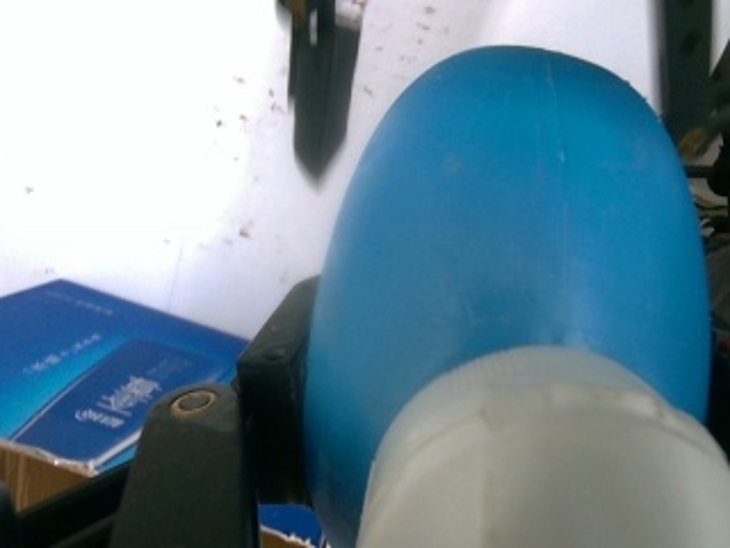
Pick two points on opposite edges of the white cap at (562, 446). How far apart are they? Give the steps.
Physical span ≈ 3.7 cm
Edges: (382, 445), (718, 448)
Span in the image = √((718 - 382)² + (448 - 445)²) = 336 px
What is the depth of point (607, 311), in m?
0.07
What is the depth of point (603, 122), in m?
0.08
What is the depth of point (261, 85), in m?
0.33
